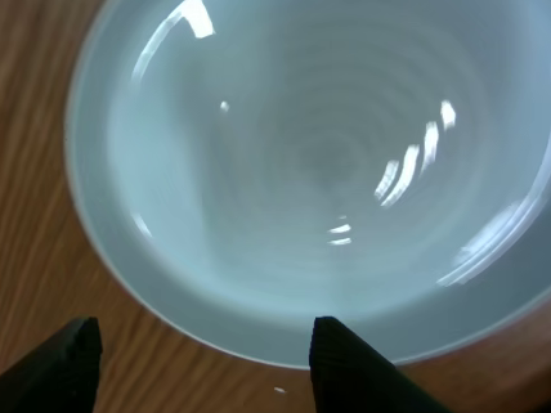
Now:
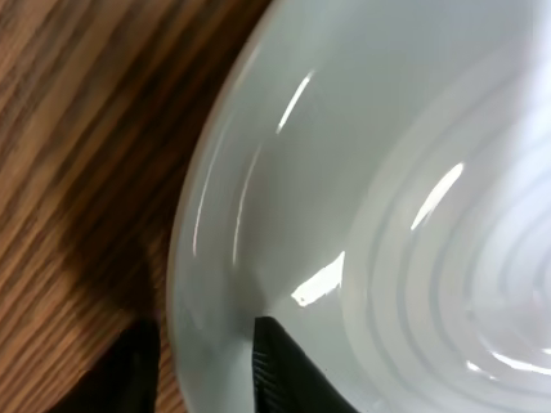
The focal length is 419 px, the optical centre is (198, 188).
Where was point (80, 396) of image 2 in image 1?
on the gripper
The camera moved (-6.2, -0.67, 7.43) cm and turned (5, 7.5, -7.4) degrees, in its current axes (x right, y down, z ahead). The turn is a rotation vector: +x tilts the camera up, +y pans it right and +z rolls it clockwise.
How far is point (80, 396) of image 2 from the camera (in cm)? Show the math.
In image 1: it moves with the camera, so can't triangulate
Depth by eye ≈ 6.0 cm
